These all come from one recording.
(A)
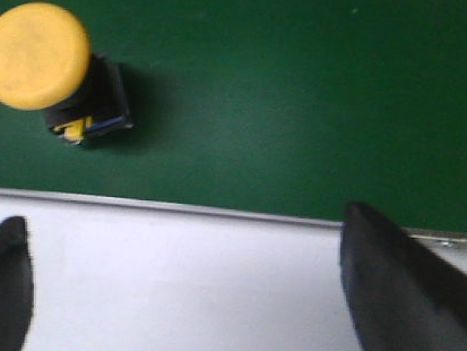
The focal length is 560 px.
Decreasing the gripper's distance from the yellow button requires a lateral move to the left.
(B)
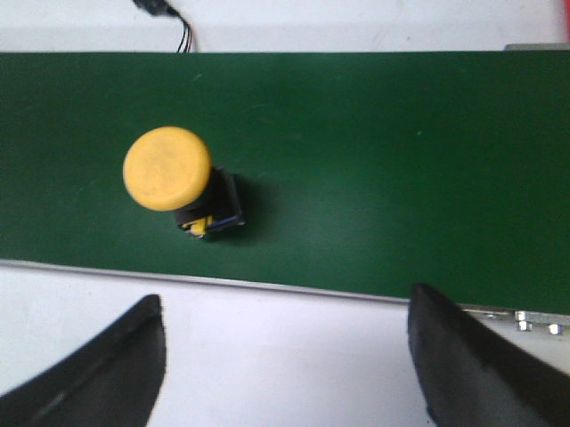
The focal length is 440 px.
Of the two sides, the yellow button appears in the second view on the left.
